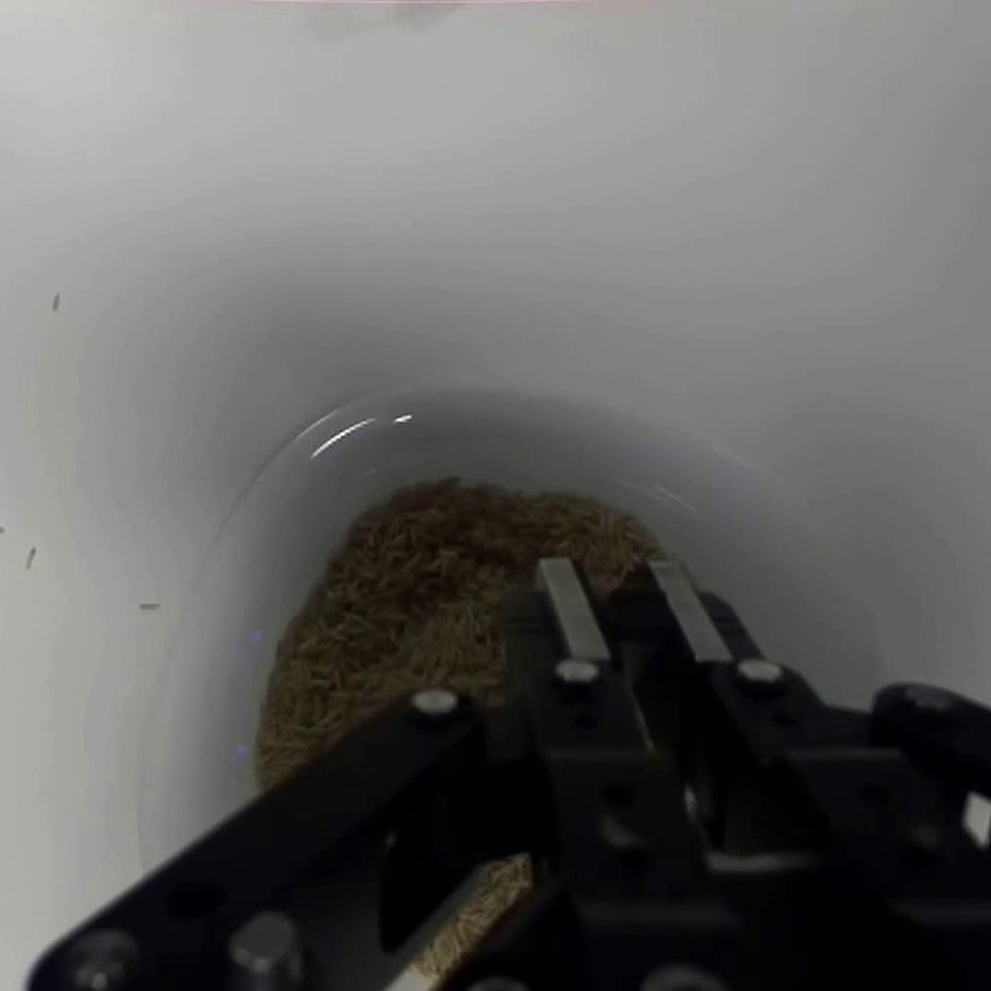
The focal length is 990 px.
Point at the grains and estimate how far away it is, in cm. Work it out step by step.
Pixel: (393, 637)
Edges: (256, 771), (553, 494)
Span in pixels = √((553 - 256)² + (771 - 494)²) = 406 px
Actual span ≈ 13.2 cm
Depth = focal length · actual span / span in pixels = 990 · 13.2 / 406 = 32.2 cm
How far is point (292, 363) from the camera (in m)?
0.374
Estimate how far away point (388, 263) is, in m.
0.382
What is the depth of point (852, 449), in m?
0.347
